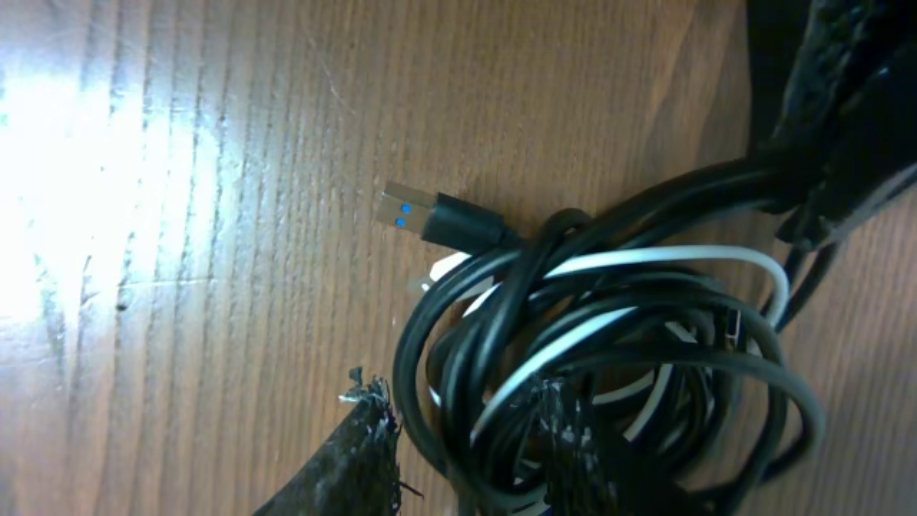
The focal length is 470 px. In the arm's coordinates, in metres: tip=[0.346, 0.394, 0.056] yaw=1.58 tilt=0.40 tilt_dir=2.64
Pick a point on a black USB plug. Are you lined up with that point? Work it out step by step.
Black USB plug: pixel (456, 224)
Going straight down, the gripper lands at: (424, 361)
Offset right in the picture ≈ 0.008 m
Offset up in the picture ≈ 0.041 m
Picture right, in the arm's axes = (cos(yaw), sin(yaw)) = (cos(1.58), sin(1.58)) = (-0.009, 1.000)
Picture up, in the arm's axes = (-sin(yaw), cos(yaw)) = (-1.000, -0.009)
Move = offset right × picture right + offset up × picture up = 0.008 × (-0.009, 1.000) + 0.041 × (-1.000, -0.009) = (-0.041, 0.008) m
Target = tip + move = (0.346, 0.394) + (-0.041, 0.008) = (0.305, 0.402) m
Distance to move = √((-0.041)² + 0.008²) = 0.042 m
Lined up (within 0.02 m)? 0.042 ≥ 0.02, so no
